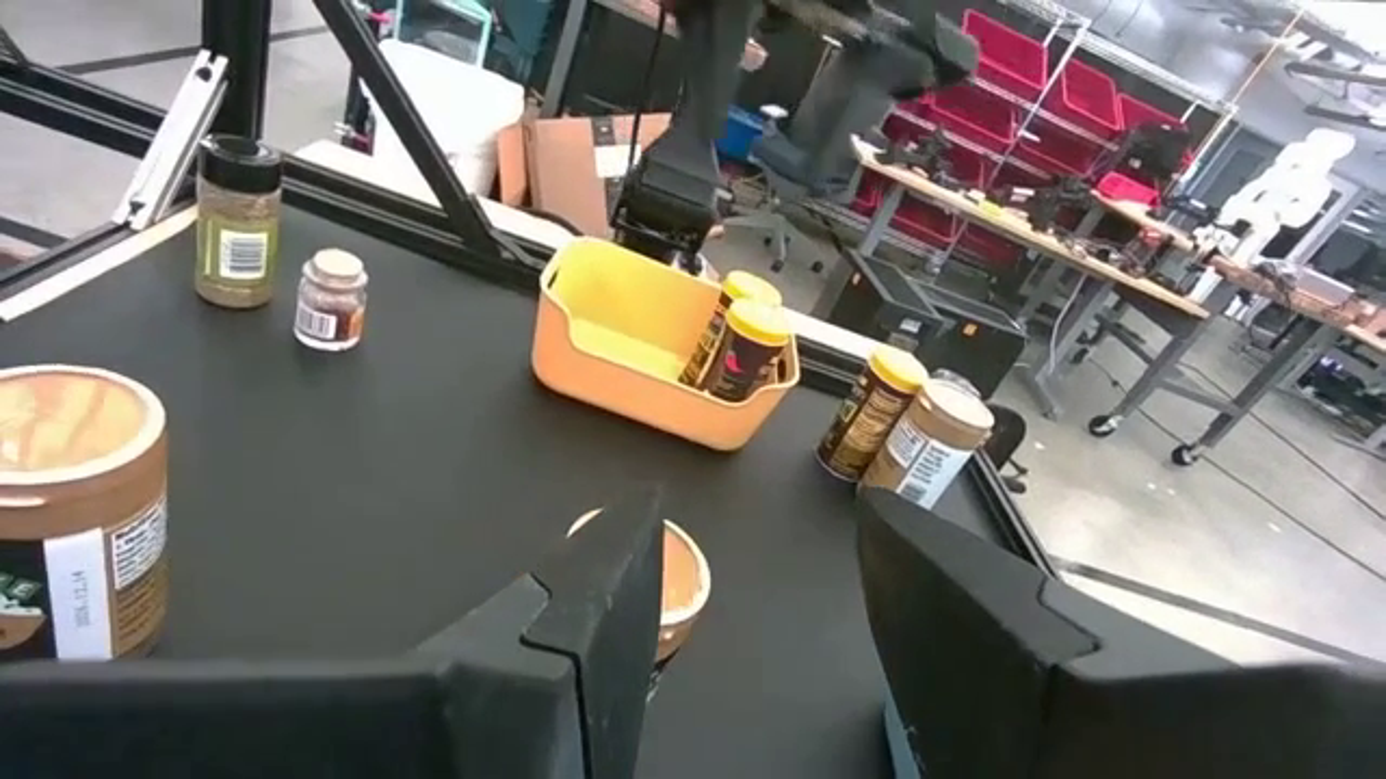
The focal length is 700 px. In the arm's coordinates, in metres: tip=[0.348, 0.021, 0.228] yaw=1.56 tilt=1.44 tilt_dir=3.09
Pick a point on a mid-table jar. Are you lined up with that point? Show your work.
Mid-table jar: pixel (683, 570)
Spot straight below the gripper: below the picture
Error right in the picture ≈ 0.025 m
Error up in the picture ≈ 0.118 m
Picture right, in the arm's axes = (cos(yaw), sin(yaw)) = (cos(1.56), sin(1.56)) = (0.011, 1.000)
Picture up, in the arm's axes = (-sin(yaw), cos(yaw)) = (-1.000, 0.011)
Move = error right × picture right + error up × picture up = 0.025 × (0.011, 1.000) + 0.118 × (-1.000, 0.011) = (-0.118, 0.026) m
Goal = tip + move = (0.348, 0.021) + (-0.118, 0.026) = (0.230, 0.047) m
Length of the move = √((-0.118)² + 0.026²) = 0.121 m
Lined up (within 0.02 m)? 0.121 ≥ 0.02, so no
